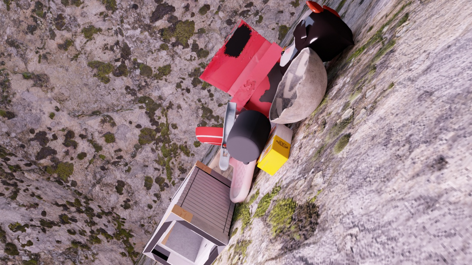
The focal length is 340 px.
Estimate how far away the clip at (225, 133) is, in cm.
81.9
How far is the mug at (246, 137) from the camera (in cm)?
77.5
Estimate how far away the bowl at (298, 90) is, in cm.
74.1
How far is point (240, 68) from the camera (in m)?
0.982
